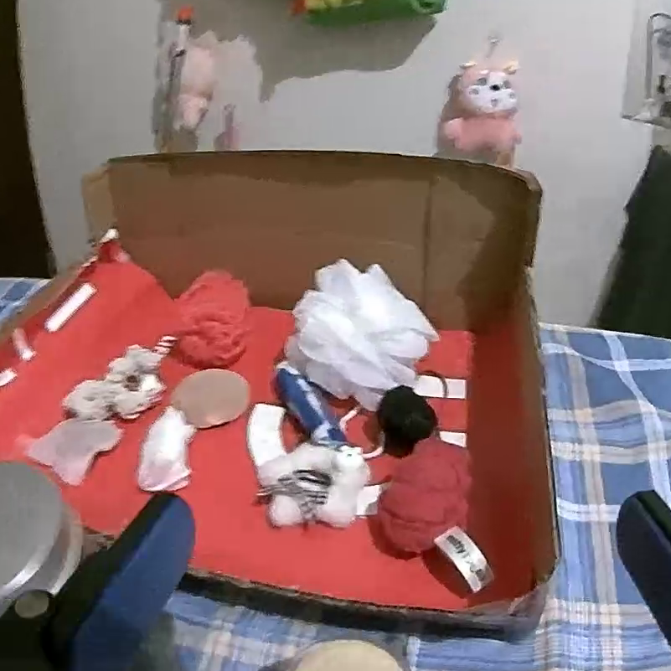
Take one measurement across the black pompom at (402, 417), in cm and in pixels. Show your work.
Real size ~ 3.1 cm
Opposite edges: (383, 433), (425, 401)
Apparent size = sqrt((425 - 383)**2 + (433 - 401)**2) = 53 px
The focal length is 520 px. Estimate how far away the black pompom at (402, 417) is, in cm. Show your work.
Distance from the camera = focal length * real size / apparent size = 520 * 3.1 / 53 = 30.4 cm
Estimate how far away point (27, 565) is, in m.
0.098
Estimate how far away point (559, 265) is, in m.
1.319
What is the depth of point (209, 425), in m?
0.303
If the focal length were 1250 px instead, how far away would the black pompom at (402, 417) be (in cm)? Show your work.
Distance from the camera = focal length * real size / apparent size = 1250 * 3.1 / 53 = 73.1 cm
